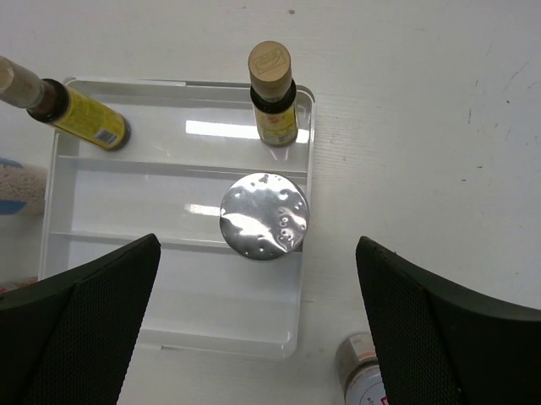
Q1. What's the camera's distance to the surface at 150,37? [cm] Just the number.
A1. 38.7

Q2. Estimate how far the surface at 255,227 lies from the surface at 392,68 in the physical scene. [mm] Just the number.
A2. 269

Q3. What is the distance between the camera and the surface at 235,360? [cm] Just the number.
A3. 35.6

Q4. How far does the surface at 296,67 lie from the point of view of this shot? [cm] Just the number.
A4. 37.2

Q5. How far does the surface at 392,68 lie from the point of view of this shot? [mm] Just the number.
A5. 363

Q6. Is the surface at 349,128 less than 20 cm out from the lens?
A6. No

